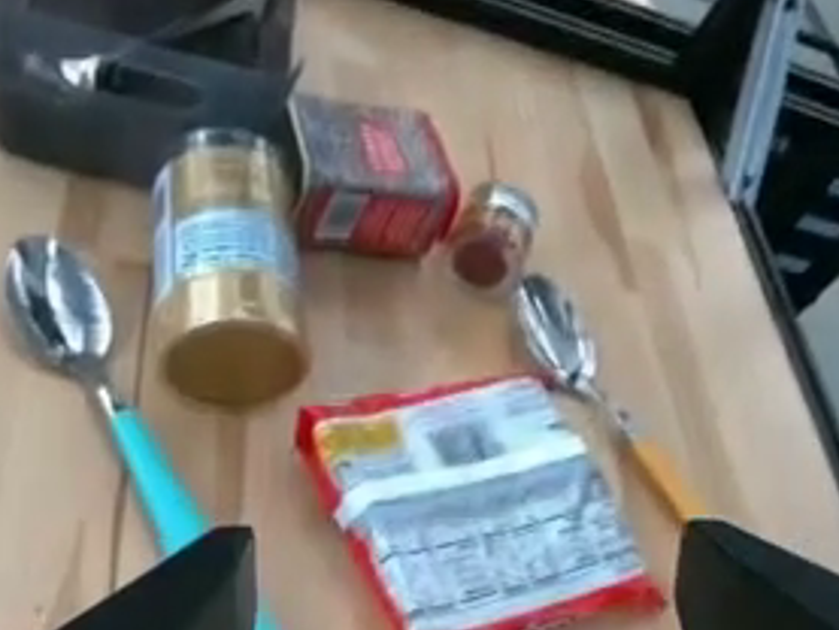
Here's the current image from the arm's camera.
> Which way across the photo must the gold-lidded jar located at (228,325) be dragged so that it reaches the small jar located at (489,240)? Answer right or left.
right
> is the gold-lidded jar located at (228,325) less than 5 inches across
yep
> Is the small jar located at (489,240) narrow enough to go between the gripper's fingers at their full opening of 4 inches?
yep
